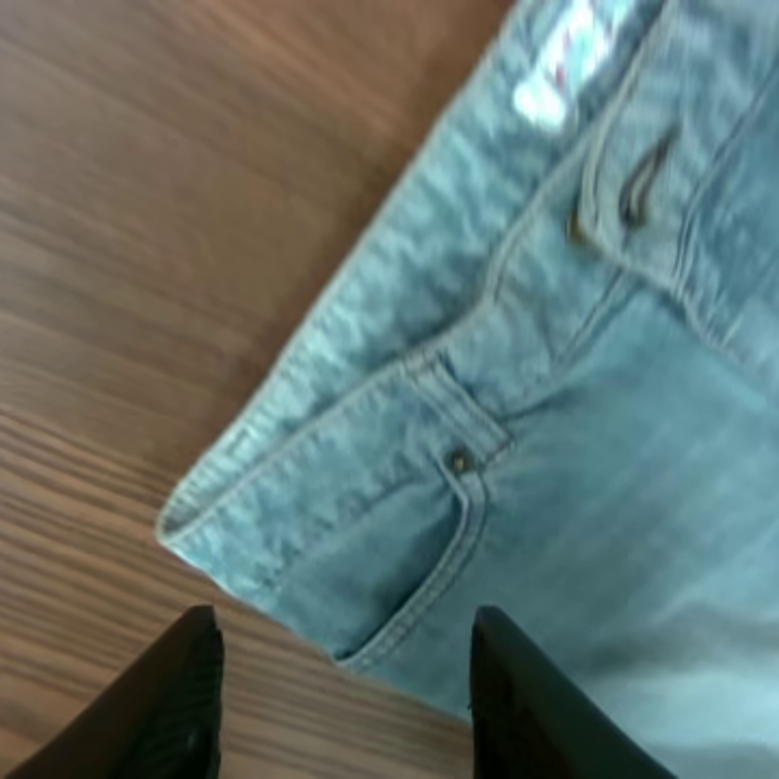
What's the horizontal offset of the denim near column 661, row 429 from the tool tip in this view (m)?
0.107 m right
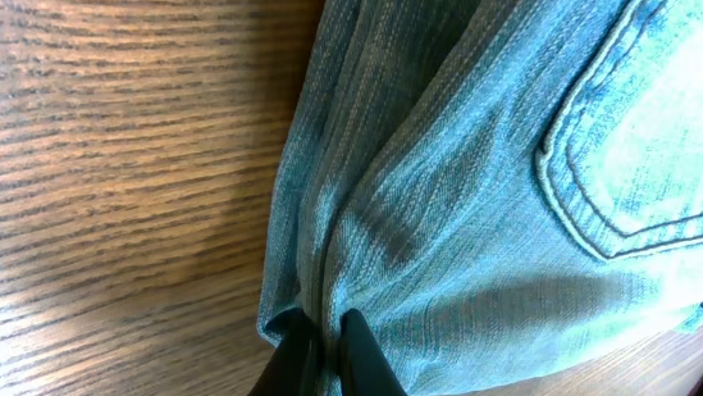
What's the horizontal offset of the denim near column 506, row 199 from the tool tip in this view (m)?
0.048 m right
